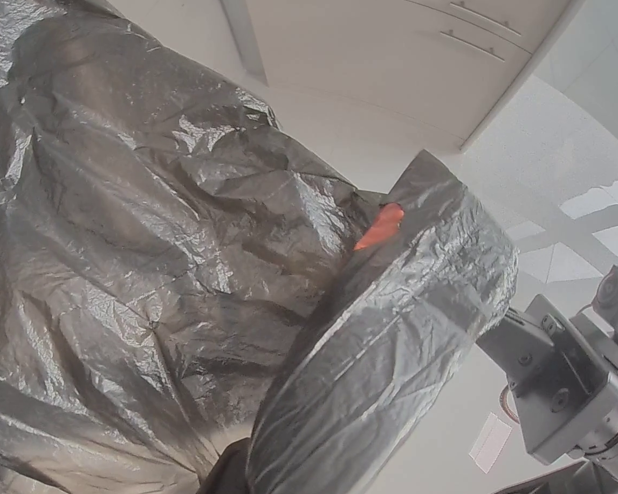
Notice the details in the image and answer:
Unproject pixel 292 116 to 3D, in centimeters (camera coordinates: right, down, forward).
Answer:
(-4.3, -43.0, 90.6)

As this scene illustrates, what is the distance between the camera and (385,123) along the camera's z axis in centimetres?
89.3

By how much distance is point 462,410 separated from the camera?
0.715m

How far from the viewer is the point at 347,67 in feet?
2.492

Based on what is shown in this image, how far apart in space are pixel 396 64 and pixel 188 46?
0.533m

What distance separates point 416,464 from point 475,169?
0.926 metres

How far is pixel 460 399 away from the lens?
0.722 m

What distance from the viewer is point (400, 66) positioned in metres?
0.692

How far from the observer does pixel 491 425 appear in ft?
2.313

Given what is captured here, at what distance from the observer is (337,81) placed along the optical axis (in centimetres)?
82.2

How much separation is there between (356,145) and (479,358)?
737mm

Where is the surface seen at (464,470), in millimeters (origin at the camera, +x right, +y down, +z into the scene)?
(532, 656, 668)

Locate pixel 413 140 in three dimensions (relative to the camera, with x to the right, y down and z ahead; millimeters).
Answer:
(334, -338, 880)

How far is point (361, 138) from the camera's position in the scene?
88.3 centimetres

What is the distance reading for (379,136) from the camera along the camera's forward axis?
88.4 centimetres
